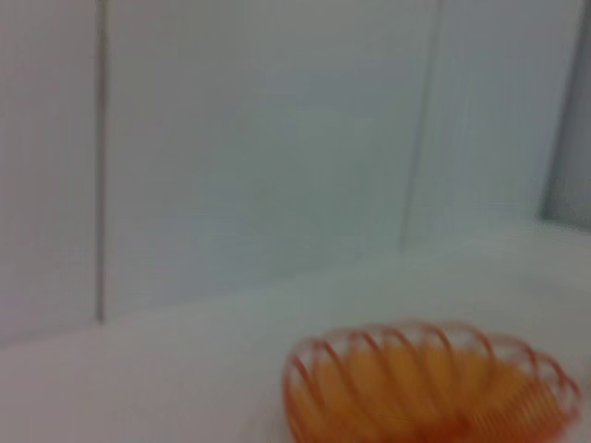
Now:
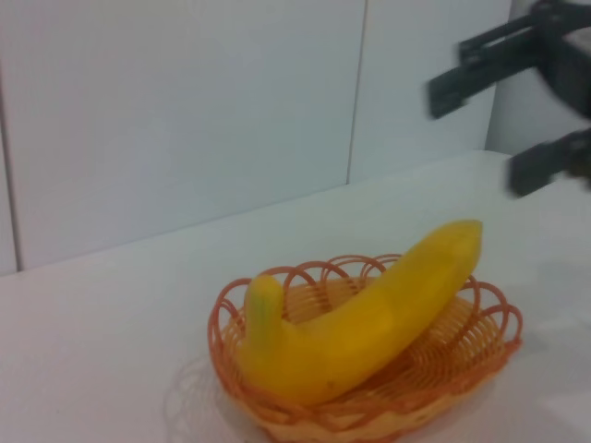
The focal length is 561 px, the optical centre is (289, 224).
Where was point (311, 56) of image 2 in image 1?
[372, 131]
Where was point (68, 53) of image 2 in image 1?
[161, 129]
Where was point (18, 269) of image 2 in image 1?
[100, 321]
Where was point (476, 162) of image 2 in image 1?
[530, 233]
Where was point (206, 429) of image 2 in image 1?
out of view
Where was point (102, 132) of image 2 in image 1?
[183, 198]
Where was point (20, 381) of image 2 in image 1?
[106, 428]
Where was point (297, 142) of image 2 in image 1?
[356, 209]
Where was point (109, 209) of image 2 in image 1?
[183, 268]
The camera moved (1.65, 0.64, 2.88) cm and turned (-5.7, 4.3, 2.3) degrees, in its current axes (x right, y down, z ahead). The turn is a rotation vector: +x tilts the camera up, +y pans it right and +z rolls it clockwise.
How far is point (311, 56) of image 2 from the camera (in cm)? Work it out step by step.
In image 1: (372, 131)
Lens distortion: small
With the camera's turn undone = (372, 131) rotated by (5.7, -4.3, -2.3) degrees = (326, 71)
Shift in x = 326 − 311 = 15 px
Pixels from centre = 326 − 289 = 37 px
Depth = (focal length × move right − pixels from centre × move ahead) / shift = (561 × 1.65 − 37 × 2.88) / 15 = (925.65 − 106.56) / 15 = 819.09 / 15 = 54.6 cm
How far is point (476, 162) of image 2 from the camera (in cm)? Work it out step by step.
In image 1: (530, 233)
Lens distortion: small
With the camera's turn undone = (530, 233) rotated by (5.7, -4.3, -2.3) degrees = (482, 169)
Shift in y = 169 − 162 = 7 px, too small to triangulate
Depth ≈ 80.8 cm
